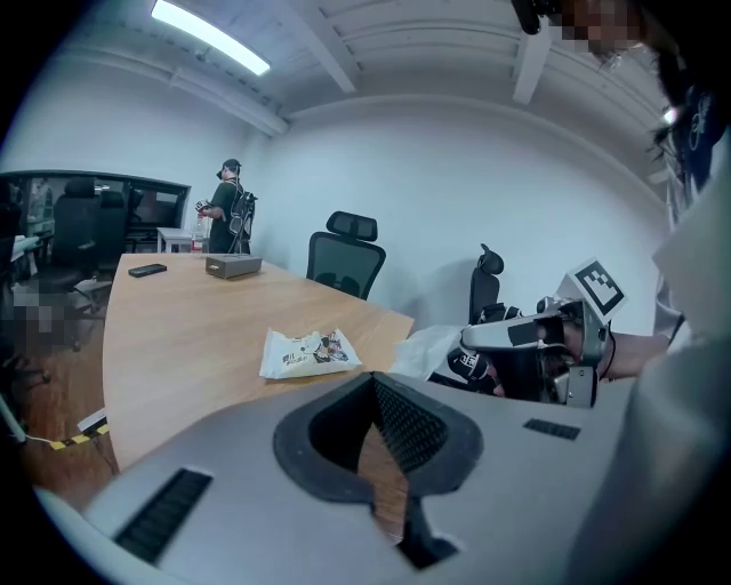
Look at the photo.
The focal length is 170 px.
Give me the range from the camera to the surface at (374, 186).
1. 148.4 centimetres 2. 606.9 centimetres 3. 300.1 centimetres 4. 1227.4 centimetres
1. 148.4 centimetres
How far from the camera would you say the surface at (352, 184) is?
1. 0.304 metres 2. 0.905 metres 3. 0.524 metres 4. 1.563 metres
4. 1.563 metres
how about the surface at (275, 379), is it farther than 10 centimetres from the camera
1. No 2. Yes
2. Yes
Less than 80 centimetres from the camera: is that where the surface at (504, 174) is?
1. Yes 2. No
2. No
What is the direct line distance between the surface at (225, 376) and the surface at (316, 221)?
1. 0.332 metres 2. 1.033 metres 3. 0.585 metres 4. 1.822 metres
4. 1.822 metres
